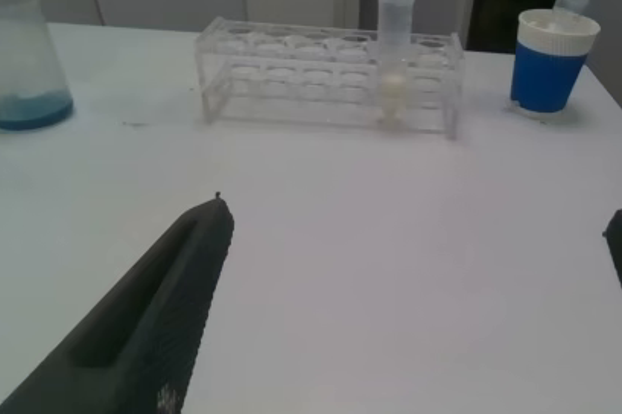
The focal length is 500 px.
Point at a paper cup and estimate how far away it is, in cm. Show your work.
Pixel: (555, 32)
Opposite edges: (549, 113), (561, 10)
Size in the image = sqrt((561 - 549)^2 + (113 - 10)^2) = 104 px
Real size: about 9.9 cm
Depth = focal length * real size / size in the image = 500 * 9.9 / 104 = 47.6 cm
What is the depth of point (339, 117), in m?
0.480
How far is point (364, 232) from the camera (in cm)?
35.5
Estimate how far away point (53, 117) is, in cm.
44.5
